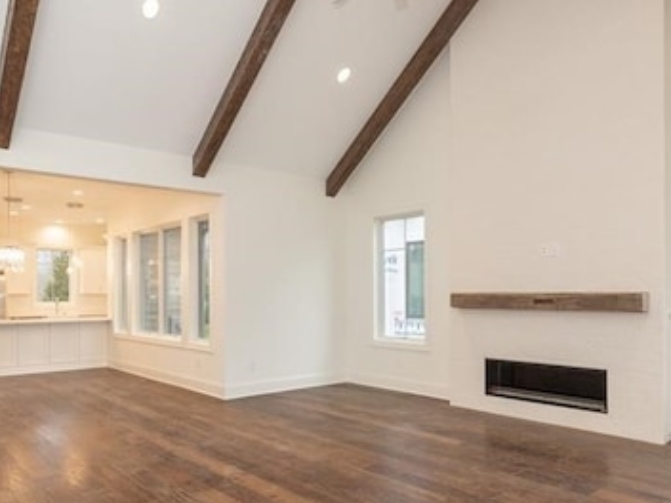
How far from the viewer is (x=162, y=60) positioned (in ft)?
18.0

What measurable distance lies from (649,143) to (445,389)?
11.4 feet

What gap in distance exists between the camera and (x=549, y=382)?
5.50m

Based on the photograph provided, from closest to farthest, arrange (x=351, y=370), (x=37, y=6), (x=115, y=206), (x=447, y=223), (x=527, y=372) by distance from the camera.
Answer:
1. (x=37, y=6)
2. (x=527, y=372)
3. (x=447, y=223)
4. (x=351, y=370)
5. (x=115, y=206)

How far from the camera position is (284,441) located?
5.02m

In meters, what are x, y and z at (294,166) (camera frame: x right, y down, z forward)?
(-0.52, -1.11, 7.61)

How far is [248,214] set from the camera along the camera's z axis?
731 centimetres

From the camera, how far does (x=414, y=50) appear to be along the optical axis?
666cm

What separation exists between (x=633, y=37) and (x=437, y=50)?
7.35ft

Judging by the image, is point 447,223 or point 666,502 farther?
point 447,223

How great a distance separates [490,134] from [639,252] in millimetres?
1971

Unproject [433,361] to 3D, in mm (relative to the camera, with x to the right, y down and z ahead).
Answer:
(1198, 1324, 6896)

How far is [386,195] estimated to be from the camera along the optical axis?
7555mm

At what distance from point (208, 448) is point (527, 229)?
3.61m

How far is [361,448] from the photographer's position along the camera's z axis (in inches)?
187

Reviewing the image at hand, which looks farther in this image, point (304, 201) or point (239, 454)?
point (304, 201)

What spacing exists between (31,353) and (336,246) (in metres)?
5.22

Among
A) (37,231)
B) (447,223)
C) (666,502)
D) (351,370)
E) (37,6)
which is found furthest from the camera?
(37,231)

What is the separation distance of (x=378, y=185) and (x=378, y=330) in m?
1.93

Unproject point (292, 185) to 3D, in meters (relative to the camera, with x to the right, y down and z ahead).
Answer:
(-0.56, -0.88, 7.74)

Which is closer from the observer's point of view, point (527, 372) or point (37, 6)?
point (37, 6)

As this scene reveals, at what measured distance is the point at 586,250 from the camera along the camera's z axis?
17.2ft

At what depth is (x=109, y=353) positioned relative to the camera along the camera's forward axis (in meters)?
9.96
